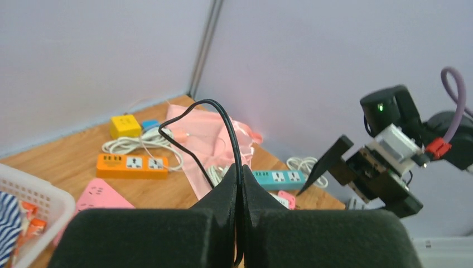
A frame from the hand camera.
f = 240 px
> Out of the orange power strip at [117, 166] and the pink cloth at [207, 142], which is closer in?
The orange power strip.
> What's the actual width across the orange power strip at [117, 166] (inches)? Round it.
Approximately 2 inches.
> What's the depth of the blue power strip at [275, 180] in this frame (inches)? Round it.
Approximately 27 inches.
